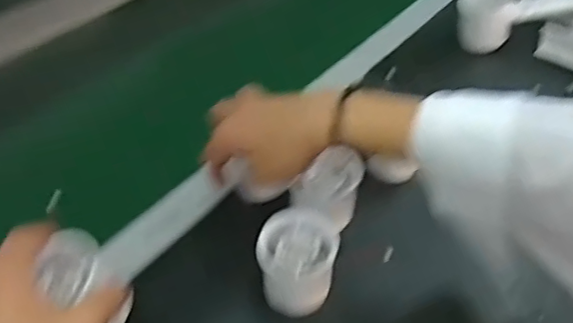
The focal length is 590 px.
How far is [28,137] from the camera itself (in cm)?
87.4

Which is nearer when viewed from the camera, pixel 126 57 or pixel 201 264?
pixel 201 264

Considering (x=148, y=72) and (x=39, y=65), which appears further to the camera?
(x=148, y=72)

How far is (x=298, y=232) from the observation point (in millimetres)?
443

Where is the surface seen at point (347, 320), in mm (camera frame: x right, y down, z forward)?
(52, 135, 494)

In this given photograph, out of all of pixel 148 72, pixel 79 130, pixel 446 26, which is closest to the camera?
pixel 446 26

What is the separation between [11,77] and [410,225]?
0.611 m

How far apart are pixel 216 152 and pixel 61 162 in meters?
0.523

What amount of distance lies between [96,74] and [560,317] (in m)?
0.753

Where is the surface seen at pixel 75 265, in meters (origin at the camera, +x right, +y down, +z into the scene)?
(-0.132, 0.065, 0.380)

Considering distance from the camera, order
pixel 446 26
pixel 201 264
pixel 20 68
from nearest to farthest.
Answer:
pixel 201 264, pixel 446 26, pixel 20 68

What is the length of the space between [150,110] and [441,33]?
53.3 centimetres

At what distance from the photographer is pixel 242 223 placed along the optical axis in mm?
505

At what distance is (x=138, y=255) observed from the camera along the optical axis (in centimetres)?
48.1

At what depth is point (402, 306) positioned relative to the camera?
484 millimetres

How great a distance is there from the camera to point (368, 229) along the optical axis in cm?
49.7

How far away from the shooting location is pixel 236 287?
485 millimetres

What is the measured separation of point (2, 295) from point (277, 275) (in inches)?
6.92

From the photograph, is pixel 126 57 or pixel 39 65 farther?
pixel 126 57

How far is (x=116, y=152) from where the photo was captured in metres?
0.973

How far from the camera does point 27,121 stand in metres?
0.865

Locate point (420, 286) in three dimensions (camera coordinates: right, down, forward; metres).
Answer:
(0.111, 0.103, 0.479)

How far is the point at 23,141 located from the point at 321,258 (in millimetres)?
602
